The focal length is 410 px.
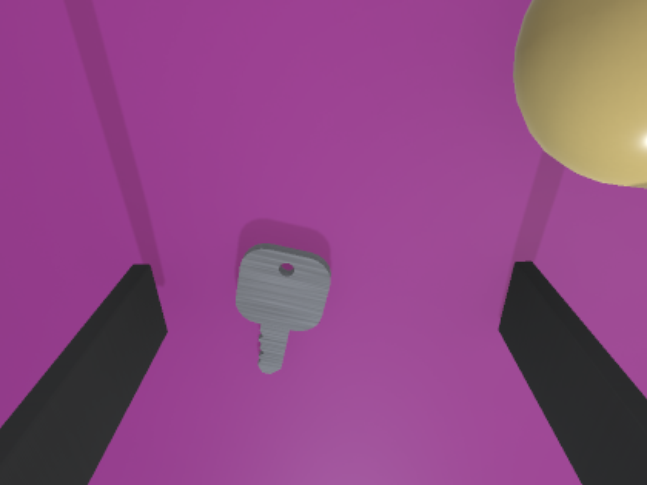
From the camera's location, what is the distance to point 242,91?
0.301 feet

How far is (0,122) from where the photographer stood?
9.8cm

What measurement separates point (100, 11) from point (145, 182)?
3.6 cm

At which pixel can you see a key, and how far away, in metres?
(281,296), 0.111 metres

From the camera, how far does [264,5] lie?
8.4 cm

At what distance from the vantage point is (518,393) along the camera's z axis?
4.95 inches

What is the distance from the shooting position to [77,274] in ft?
0.381

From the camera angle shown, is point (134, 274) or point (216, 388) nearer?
point (134, 274)

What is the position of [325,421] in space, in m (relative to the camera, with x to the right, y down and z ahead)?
(0.001, 0.060, 0.137)

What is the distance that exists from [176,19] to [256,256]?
0.054m

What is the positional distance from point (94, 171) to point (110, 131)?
0.011 meters

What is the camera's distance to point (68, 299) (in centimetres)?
12.0

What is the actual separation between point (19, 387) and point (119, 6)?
0.124 m

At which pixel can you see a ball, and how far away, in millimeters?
(627, 70), 51 millimeters

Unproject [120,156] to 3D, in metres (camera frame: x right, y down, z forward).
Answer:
(-0.048, -0.020, 0.100)

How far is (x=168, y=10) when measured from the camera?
0.086 metres

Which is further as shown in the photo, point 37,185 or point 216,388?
point 216,388

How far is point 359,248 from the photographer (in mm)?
107
